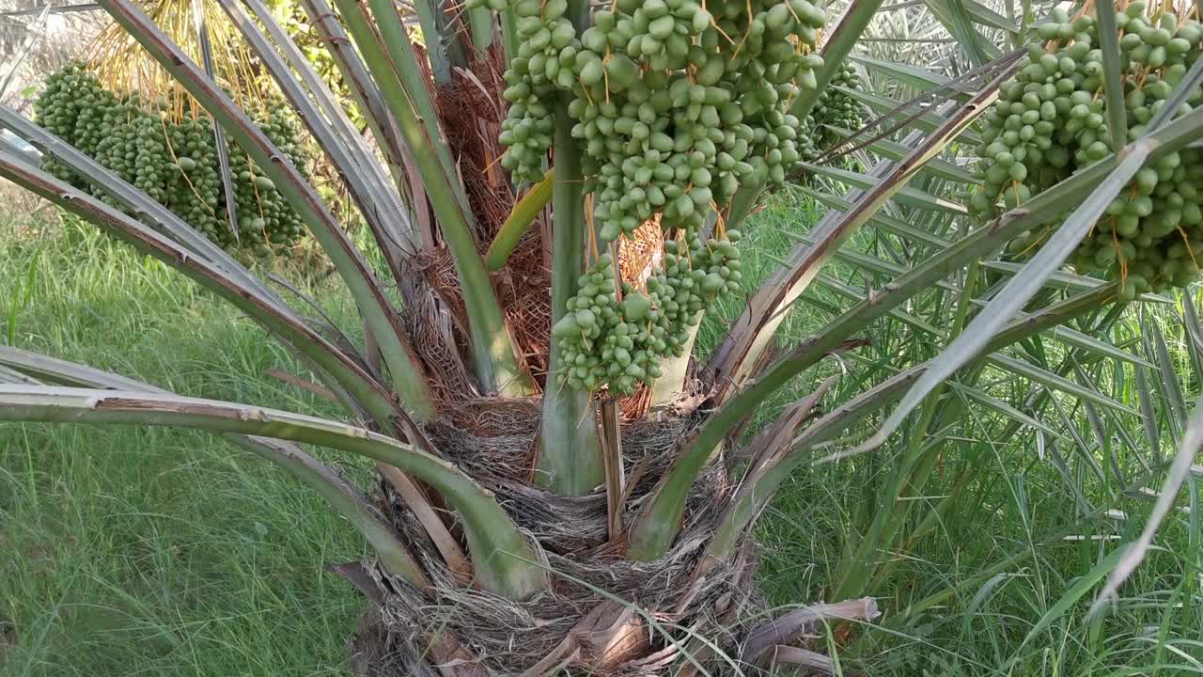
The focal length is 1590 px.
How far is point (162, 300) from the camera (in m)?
3.404
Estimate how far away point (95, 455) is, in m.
2.664
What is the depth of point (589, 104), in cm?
125.7
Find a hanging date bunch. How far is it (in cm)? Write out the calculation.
Pixel: (173, 158)
Endpoints: (41, 95), (301, 223)
Size in pixels = √((301 − 41)² + (223 − 95)²) = 290 px
True size ≈ 55.0 cm
Depth = focal length × true size / size in pixels = 1590 × 55.0 / 290 = 301.6 cm
